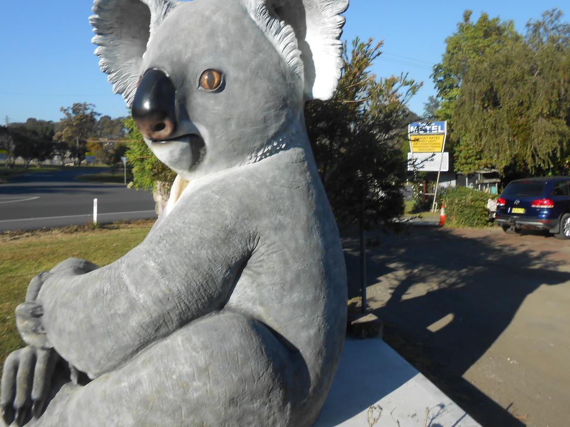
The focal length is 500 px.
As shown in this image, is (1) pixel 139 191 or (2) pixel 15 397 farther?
(1) pixel 139 191

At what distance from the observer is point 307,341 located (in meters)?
2.11

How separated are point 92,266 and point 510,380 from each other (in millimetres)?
3741

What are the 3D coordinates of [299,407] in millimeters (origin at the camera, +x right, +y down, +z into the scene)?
(60, 809, 2094)

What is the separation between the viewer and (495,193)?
60.9 feet

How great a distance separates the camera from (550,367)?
4.70 meters

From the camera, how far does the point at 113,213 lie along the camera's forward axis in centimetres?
1627

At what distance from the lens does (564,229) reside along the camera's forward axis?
1270cm

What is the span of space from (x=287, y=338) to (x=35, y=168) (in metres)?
60.8

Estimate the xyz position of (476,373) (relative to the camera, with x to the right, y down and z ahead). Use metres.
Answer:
(1.76, 1.47, 4.62)

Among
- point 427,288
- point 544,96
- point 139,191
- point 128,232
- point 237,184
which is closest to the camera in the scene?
point 237,184

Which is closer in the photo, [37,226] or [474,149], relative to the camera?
[37,226]

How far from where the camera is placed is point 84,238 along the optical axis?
1108cm

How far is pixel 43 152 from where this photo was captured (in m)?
59.0

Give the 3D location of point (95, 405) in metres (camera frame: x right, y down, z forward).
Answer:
(-0.72, 0.72, 1.90)

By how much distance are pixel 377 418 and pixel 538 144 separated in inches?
688

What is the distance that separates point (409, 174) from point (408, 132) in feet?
1.58

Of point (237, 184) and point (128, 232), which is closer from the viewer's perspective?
point (237, 184)

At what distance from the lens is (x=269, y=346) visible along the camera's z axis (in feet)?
6.37

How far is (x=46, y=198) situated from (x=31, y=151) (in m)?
40.7

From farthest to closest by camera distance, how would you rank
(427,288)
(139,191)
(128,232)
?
(139,191), (128,232), (427,288)

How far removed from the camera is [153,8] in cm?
236

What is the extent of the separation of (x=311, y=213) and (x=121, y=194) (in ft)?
77.3
